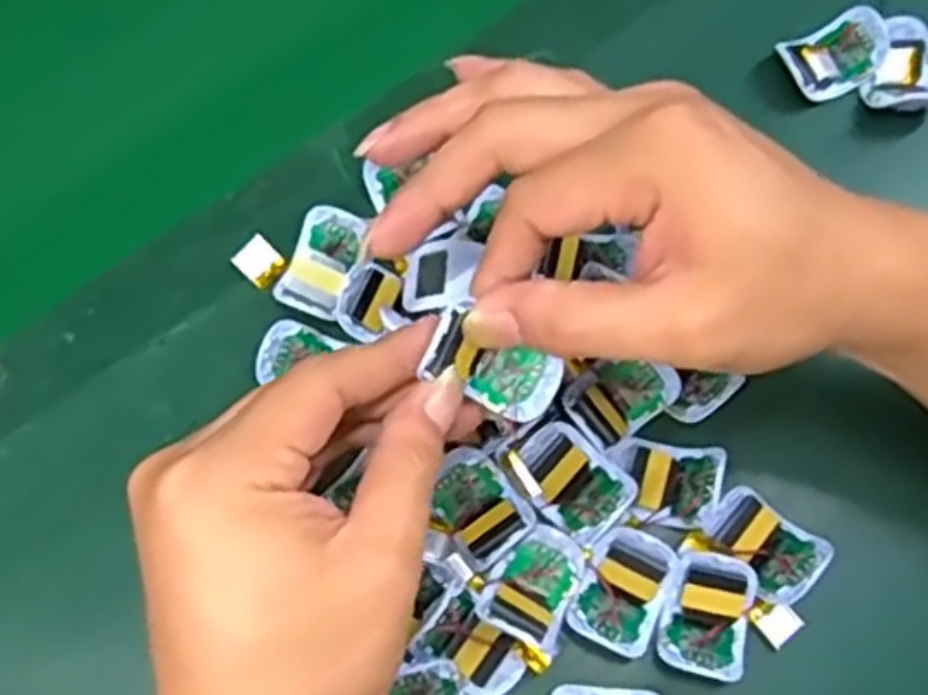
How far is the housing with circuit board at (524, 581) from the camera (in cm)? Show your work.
Edge pixels: (561, 532), (515, 637)
True size ≈ 4.1 cm
Size in pixels = √((561 − 515)² + (637 − 532)²) = 115 px
Focal length ≈ 1030 px
Depth = focal length × true size ÷ size in pixels = 1030 × 4.1 ÷ 115 = 36.7 cm
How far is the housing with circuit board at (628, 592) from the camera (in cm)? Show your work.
Edge pixels: (649, 534), (600, 647)
True size ≈ 4.4 cm
Size in pixels = √((649 − 600)² + (647 − 534)²) = 123 px
Depth = focal length × true size ÷ size in pixels = 1030 × 4.4 ÷ 123 = 36.8 cm
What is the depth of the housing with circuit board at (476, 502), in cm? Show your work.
Edge pixels: (445, 459), (521, 537)
True size ≈ 4.0 cm
Size in pixels = √((521 − 445)² + (537 − 459)²) = 109 px
Depth = focal length × true size ÷ size in pixels = 1030 × 4.0 ÷ 109 = 37.8 cm
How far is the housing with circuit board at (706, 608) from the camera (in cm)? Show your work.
Edge pixels: (717, 554), (695, 677)
True size ≈ 4.4 cm
Size in pixels = √((717 − 695)² + (677 − 554)²) = 125 px
Depth = focal length × true size ÷ size in pixels = 1030 × 4.4 ÷ 125 = 36.3 cm
